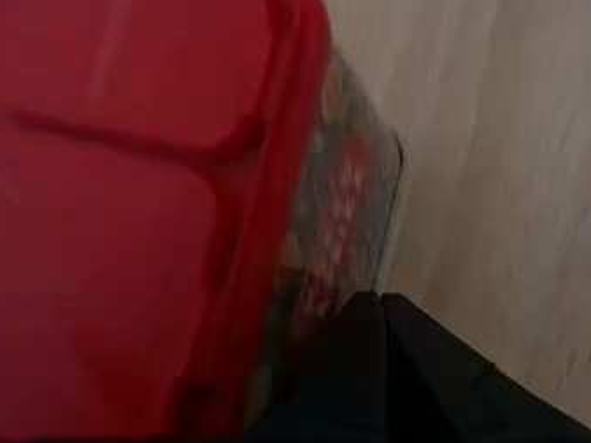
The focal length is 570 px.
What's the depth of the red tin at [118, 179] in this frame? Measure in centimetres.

7.4 centimeters

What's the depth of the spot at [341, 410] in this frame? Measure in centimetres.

6.3 centimeters

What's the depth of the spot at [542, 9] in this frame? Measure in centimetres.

13.0 centimeters

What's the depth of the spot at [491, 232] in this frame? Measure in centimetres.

12.8 centimeters

